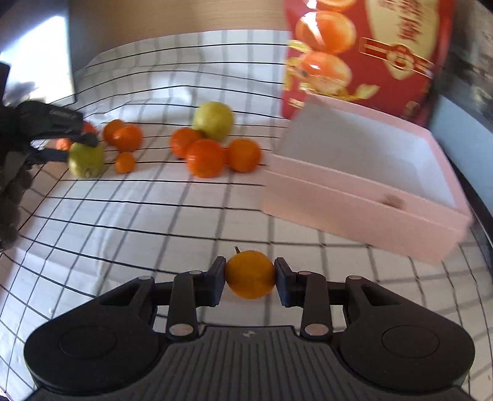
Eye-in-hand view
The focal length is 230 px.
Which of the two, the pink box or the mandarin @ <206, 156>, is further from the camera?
the mandarin

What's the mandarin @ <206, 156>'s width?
0.044 meters

